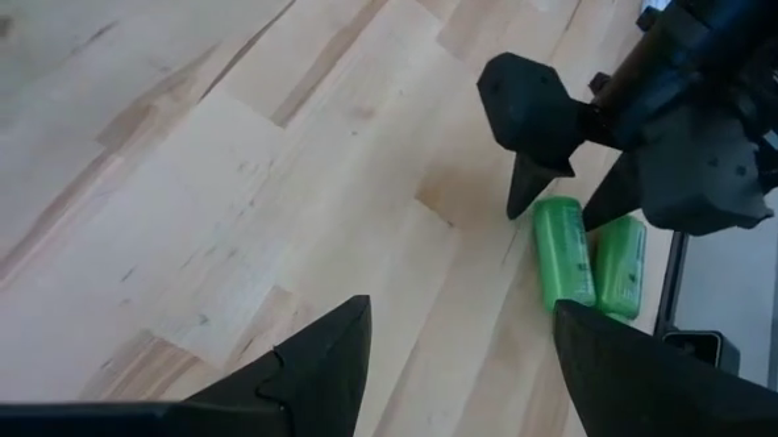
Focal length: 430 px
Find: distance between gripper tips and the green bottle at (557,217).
Close to 8.1 in.
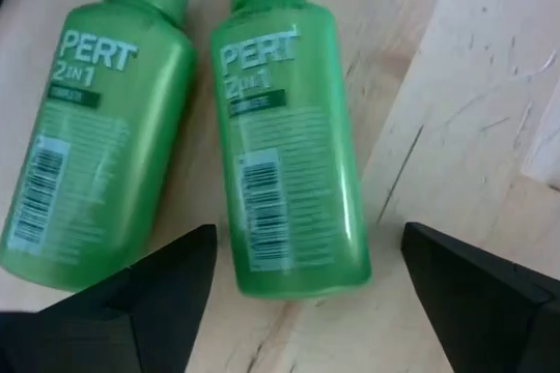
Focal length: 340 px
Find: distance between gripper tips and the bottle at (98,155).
Close to 2.7 in.
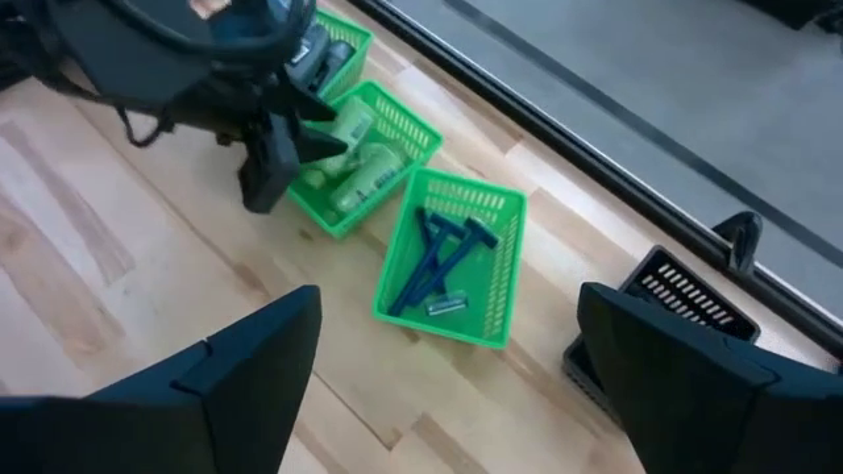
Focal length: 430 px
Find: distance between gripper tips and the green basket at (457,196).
Close to 12.6 in.
